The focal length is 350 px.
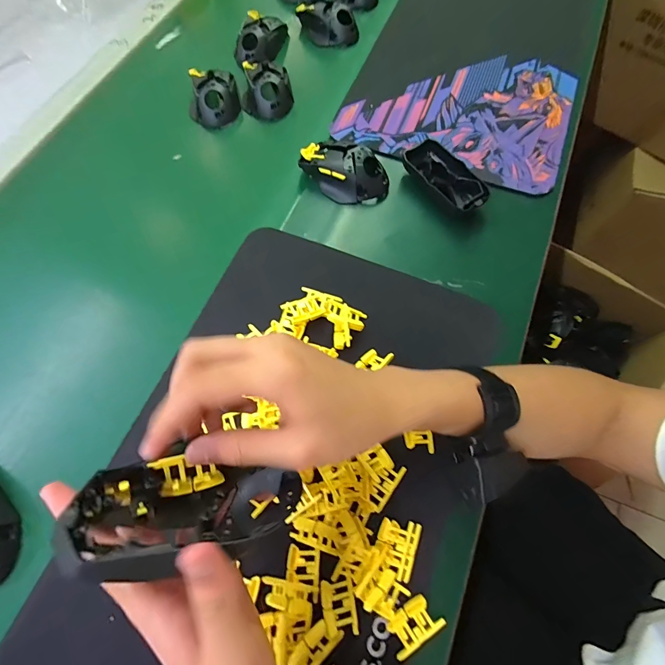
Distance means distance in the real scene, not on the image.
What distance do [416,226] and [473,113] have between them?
0.656 feet

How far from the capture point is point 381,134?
0.473 metres

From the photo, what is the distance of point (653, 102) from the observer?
0.780 metres

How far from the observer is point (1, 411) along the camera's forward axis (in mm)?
544

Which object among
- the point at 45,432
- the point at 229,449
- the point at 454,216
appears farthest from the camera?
the point at 45,432

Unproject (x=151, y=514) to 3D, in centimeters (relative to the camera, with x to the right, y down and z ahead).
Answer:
(-10.2, 10.3, 20.0)

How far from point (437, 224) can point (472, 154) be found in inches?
4.66

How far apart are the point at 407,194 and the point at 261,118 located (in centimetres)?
24.5

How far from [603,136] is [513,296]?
0.872 metres

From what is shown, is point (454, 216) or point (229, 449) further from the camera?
point (454, 216)

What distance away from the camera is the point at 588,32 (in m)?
0.534

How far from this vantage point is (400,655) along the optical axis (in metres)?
0.272

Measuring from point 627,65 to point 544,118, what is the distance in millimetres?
559

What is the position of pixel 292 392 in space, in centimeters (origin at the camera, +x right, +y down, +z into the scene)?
(-2.2, 3.3, 19.4)

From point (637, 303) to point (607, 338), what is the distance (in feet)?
0.356

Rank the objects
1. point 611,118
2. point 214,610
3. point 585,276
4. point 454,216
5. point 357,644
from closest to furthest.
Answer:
1. point 214,610
2. point 357,644
3. point 454,216
4. point 585,276
5. point 611,118

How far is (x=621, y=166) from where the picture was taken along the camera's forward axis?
86.5 cm

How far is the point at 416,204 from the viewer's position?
441mm

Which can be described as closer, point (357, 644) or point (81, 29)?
point (357, 644)

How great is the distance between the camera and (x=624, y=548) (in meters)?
0.444

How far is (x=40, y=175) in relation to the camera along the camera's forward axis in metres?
0.566

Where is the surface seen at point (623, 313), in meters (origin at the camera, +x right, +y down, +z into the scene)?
(0.659, -0.044, 0.799)
